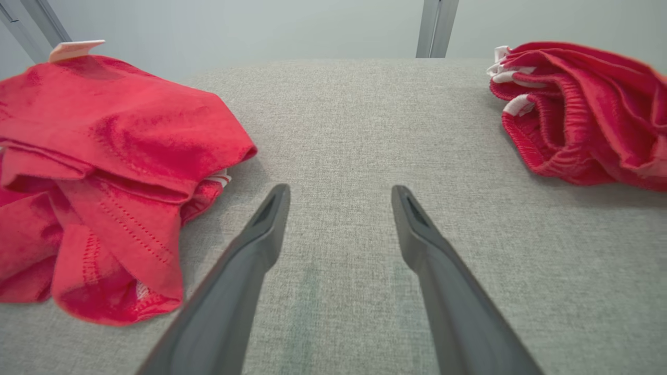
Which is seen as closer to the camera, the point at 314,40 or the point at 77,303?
the point at 77,303

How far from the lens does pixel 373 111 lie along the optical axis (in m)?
0.237

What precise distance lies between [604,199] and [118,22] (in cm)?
99.1

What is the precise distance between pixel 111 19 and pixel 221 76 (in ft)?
1.985

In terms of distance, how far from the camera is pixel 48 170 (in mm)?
103

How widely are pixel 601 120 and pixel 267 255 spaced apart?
0.180m

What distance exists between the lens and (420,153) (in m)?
0.194

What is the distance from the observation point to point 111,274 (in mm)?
119

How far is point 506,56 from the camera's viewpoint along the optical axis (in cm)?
21.0

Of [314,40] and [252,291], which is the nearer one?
[252,291]

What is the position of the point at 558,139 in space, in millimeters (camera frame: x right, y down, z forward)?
(154, -27, 171)

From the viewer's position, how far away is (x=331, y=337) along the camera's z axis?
12.0 centimetres

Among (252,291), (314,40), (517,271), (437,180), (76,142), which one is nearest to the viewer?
(252,291)

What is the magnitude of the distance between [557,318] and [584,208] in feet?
0.253

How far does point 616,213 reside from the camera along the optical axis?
0.488 feet

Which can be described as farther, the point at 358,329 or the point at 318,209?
the point at 318,209

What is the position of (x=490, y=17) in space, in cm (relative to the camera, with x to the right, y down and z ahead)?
(35.2, -36.4, 55.7)

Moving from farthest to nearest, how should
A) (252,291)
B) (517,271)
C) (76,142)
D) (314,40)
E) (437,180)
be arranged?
(314,40), (437,180), (517,271), (76,142), (252,291)

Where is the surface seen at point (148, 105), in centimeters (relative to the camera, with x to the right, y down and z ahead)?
(-10.6, -4.2, 14.4)

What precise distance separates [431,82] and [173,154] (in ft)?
0.836

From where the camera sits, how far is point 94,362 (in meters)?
0.118

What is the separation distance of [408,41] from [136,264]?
0.681 metres

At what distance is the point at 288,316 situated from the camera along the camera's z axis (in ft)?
0.416
